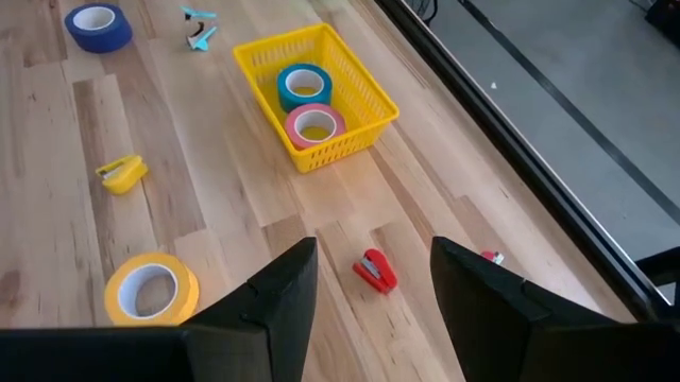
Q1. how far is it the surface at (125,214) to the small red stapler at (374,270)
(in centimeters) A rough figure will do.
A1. 23 centimeters

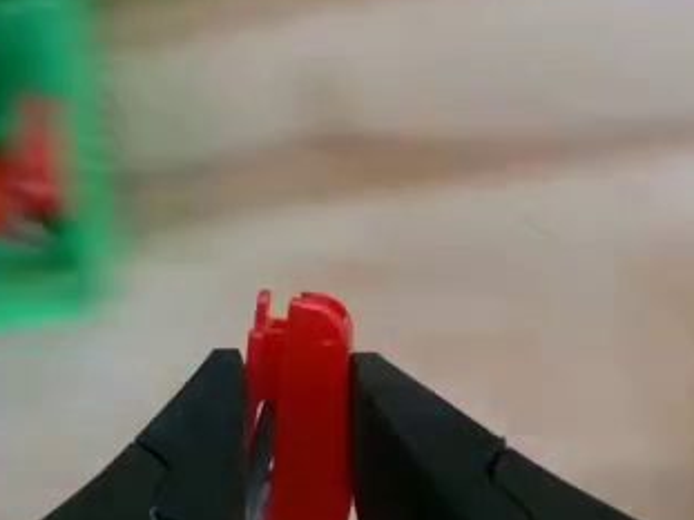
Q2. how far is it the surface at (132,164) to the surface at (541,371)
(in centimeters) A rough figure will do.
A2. 14 centimeters

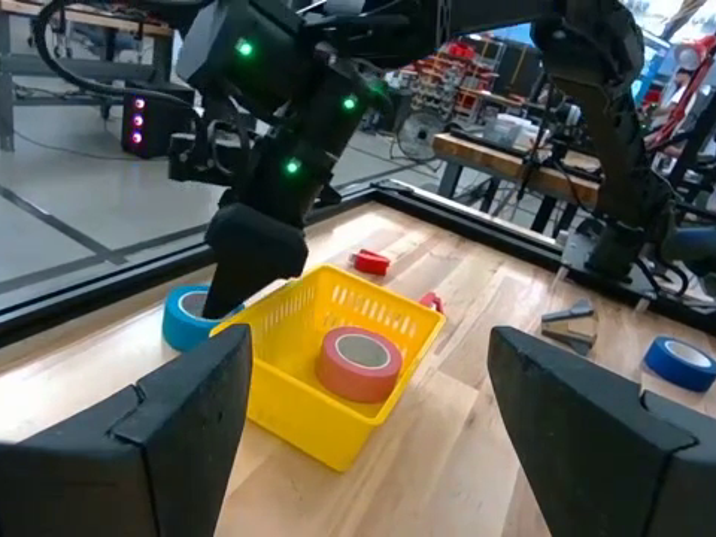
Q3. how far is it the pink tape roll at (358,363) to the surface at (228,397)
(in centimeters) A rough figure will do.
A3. 28 centimeters

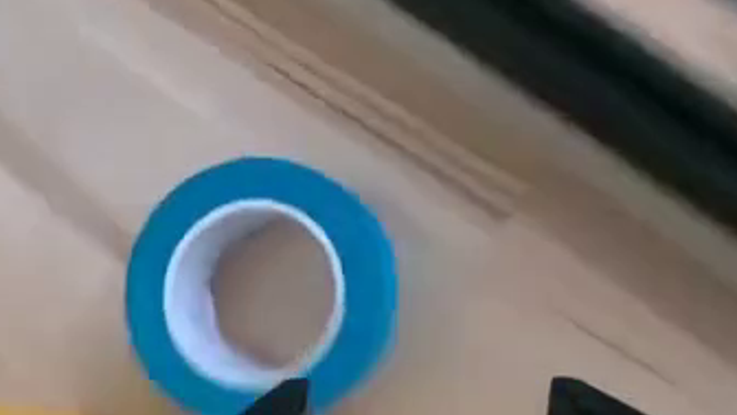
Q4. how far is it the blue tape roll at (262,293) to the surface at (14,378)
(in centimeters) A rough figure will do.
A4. 7 centimeters

